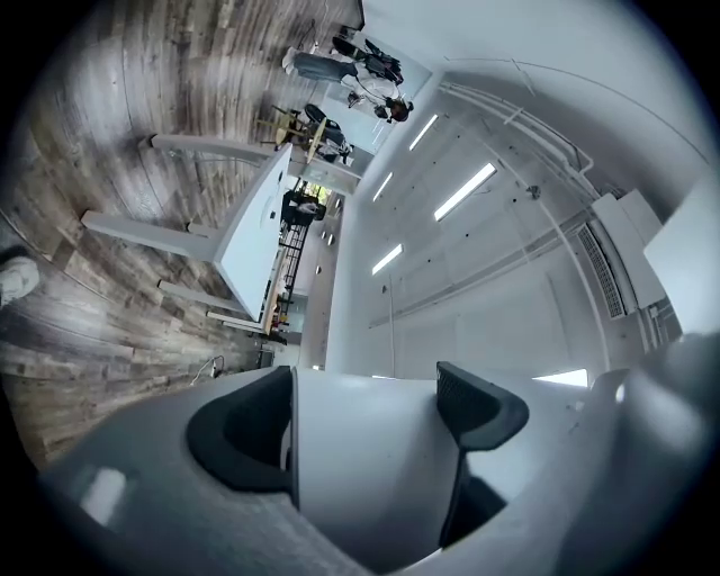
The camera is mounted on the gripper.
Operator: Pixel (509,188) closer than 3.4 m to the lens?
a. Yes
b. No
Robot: a. Yes
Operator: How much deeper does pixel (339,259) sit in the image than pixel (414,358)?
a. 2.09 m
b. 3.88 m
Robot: a. 2.09 m
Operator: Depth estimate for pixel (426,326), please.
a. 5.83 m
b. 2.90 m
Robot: b. 2.90 m
